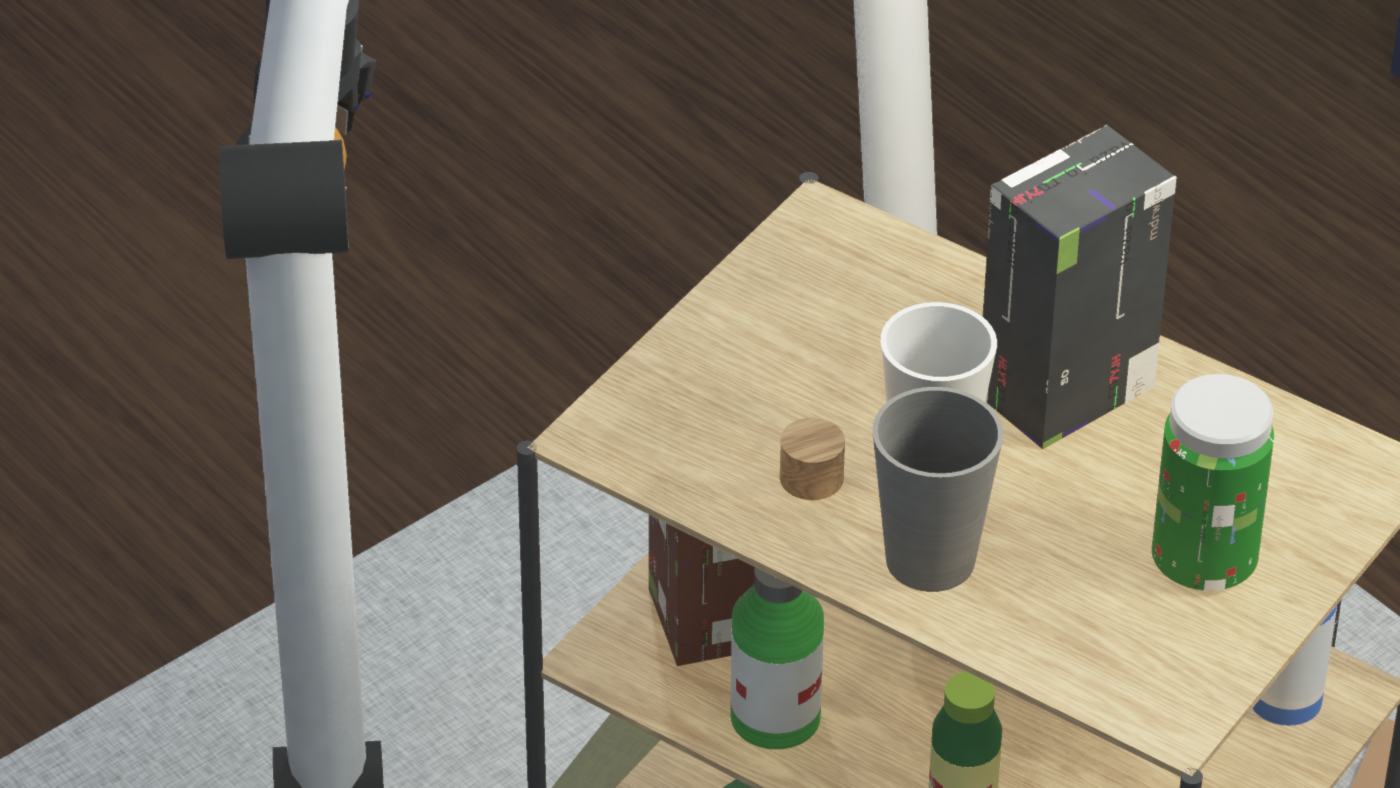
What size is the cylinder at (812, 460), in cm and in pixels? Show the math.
Physical size ≈ 4.8 cm
Opposite edges: (812, 418), (812, 499)
Size in the image = 499 - 418 = 81 px
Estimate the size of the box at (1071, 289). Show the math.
Physical size ≈ 19.0 cm
Opposite edges: (1056, 441), (1088, 135)
Size in the image = √((1088 - 1056)² + (441 - 135)²) = 308 px
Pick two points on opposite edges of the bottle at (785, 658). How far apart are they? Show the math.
Physical size ≈ 5.6 cm
Opposite edges: (731, 657), (822, 660)
Size in the image = √((822 - 731)² + (660 - 657)²) = 91 px
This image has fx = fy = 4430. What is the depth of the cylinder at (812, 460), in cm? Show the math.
Distance from the camera = focal length · physical size / size in the image = 4430 · 4.8 / 81 = 262.5 cm
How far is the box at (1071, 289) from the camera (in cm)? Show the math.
Distance from the camera = focal length · physical size / size in the image = 4430 · 19.0 / 308 = 273.3 cm
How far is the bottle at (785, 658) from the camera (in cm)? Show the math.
Distance from the camera = focal length · physical size / size in the image = 4430 · 5.6 / 91 = 272.6 cm
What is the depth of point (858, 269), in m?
2.780
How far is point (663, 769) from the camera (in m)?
2.988
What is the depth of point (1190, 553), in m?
2.550
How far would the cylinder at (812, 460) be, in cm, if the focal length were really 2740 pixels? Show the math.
Distance from the camera = focal length · physical size / size in the image = 2740 · 4.8 / 81 = 162.4 cm
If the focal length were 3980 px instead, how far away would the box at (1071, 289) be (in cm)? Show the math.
Distance from the camera = focal length · physical size / size in the image = 3980 · 19.0 / 308 = 245.5 cm
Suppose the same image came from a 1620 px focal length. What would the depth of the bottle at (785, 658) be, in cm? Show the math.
Distance from the camera = focal length · physical size / size in the image = 1620 · 5.6 / 91 = 99.7 cm
